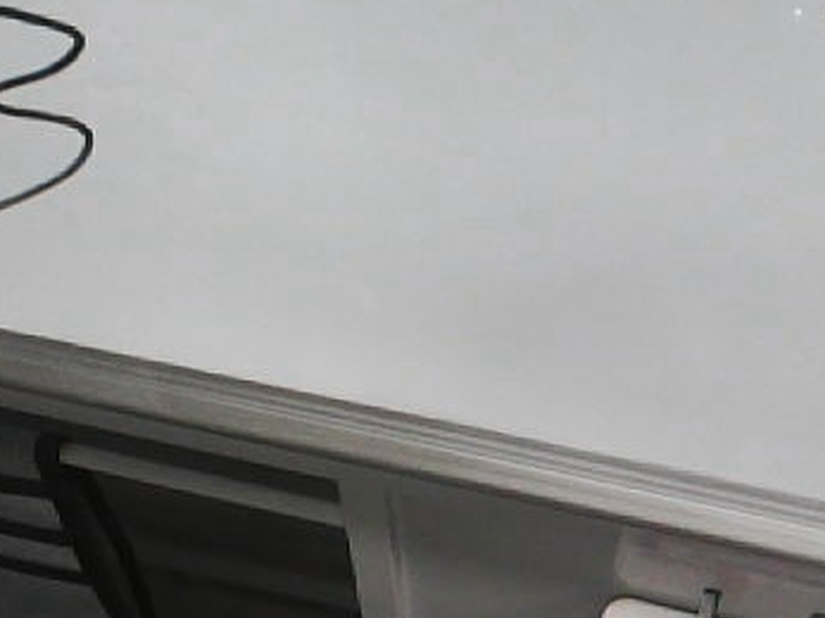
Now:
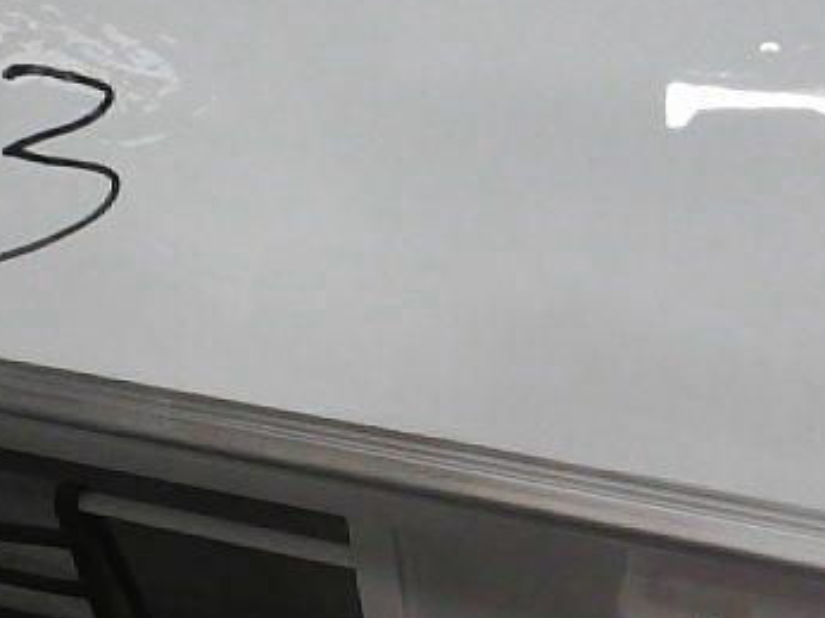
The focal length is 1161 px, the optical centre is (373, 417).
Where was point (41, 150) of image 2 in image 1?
[7, 100]
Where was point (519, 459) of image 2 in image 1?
[519, 442]
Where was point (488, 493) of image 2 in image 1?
[486, 476]
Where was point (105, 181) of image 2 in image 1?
[77, 136]
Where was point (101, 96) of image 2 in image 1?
[70, 41]
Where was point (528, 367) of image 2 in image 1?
[530, 347]
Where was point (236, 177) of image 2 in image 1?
[218, 137]
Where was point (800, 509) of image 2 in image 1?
[811, 500]
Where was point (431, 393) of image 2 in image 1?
[427, 371]
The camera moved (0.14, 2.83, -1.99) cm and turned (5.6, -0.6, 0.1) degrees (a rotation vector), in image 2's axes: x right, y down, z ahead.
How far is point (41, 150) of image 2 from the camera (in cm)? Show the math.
Match in image 1: (7, 100)
Lens distortion: small
Without the rotation = (7, 100) rotated by (-5.6, 0.6, -0.1) degrees = (28, 221)
Disparity in y = 221 - 150 = 71 px
Pixels from centre = 221 - 417 = -196 px
Depth = (focal length · move down - pixels from centre · move ahead) / disparity = (1161 · 2.83 - (-196) · (-1.99)) / 71 = (3285.63 - 390.04) / 71 = 2895.59 / 71 = 40.8 cm
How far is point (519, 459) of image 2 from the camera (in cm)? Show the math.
Match in image 1: (519, 442)
Lens distortion: small
Without the rotation = (519, 442) rotated by (-5.6, 0.6, -0.1) degrees = (533, 556)
Disparity in y = 556 - 459 = 97 px
Pixels from centre = 556 - 417 = 139 px
Depth = (focal length · move down - pixels from centre · move ahead) / disparity = (1161 · 2.83 - 139 · (-1.99)) / 97 = (3285.63 - (-276.61)) / 97 = 3562.24 / 97 = 36.7 cm
